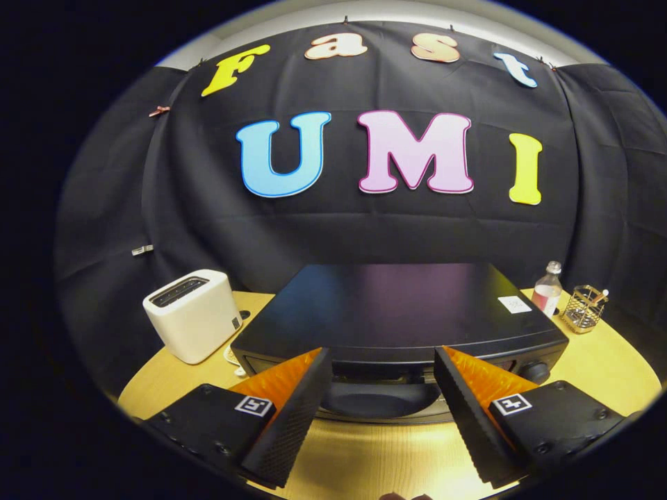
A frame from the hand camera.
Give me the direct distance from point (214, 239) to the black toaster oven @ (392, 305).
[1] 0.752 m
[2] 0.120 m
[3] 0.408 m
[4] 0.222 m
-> [1] 0.752 m
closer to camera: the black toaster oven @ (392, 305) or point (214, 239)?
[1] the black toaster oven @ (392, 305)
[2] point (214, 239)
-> [1] the black toaster oven @ (392, 305)
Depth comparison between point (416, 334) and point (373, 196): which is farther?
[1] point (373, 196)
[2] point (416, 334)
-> [1] point (373, 196)
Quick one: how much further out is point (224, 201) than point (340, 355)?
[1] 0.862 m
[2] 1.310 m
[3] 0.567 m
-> [3] 0.567 m
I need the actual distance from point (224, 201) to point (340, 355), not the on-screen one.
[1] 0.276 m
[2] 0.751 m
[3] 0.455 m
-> [2] 0.751 m
